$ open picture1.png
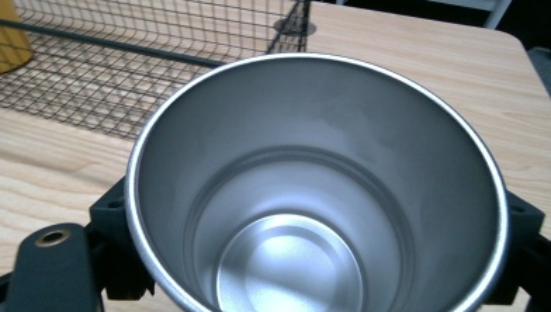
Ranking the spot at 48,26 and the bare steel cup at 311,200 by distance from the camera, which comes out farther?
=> the spot at 48,26
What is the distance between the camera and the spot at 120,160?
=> 203 mm
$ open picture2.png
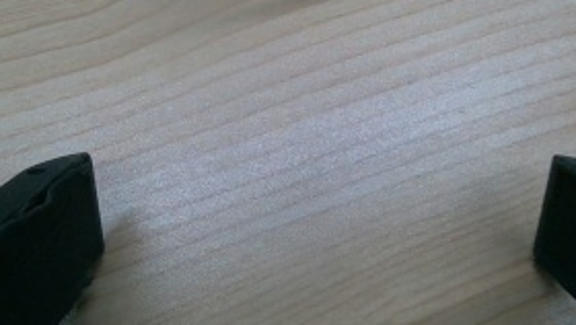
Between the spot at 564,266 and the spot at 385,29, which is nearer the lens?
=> the spot at 564,266
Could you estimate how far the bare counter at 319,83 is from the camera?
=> 116 mm
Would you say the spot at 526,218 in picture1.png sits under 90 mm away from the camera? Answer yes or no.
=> yes
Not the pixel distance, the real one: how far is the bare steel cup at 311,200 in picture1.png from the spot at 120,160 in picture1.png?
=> 149 mm
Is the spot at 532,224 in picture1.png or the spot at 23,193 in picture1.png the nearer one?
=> the spot at 532,224 in picture1.png
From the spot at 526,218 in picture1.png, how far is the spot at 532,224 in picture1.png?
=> 2 mm
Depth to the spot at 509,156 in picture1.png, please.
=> 223 mm
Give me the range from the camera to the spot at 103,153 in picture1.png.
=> 207 mm
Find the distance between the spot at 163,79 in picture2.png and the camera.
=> 115 mm
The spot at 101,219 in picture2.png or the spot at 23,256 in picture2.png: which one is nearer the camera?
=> the spot at 23,256 in picture2.png
